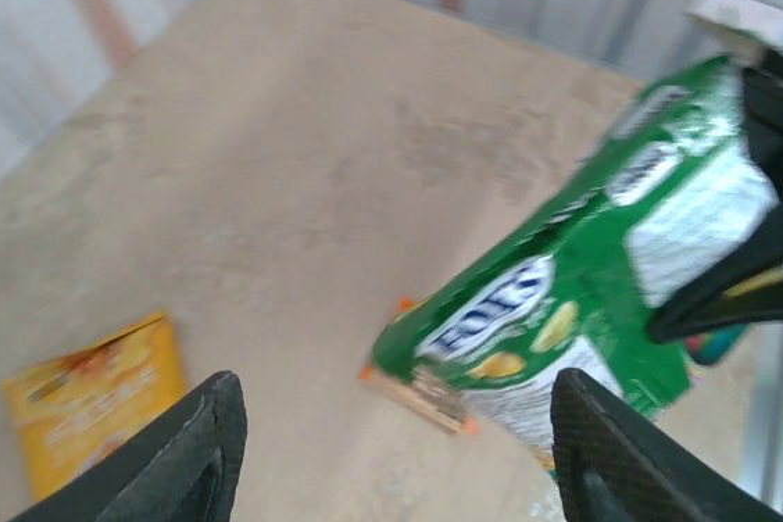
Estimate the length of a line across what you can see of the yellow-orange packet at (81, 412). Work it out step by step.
Actual size ≈ 12.6 cm
Edge pixels: (21, 439), (181, 369)
Size in the image = √((181 - 21)² + (439 - 369)²) = 175 px
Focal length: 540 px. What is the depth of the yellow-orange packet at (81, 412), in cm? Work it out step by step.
Distance from the camera = focal length · actual size / size in the image = 540 · 12.6 / 175 = 38.9 cm
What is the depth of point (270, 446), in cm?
41.2
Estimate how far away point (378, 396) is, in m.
0.432
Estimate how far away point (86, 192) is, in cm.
53.2
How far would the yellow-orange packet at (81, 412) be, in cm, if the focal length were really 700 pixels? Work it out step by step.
Distance from the camera = focal length · actual size / size in the image = 700 · 12.6 / 175 = 50.4 cm
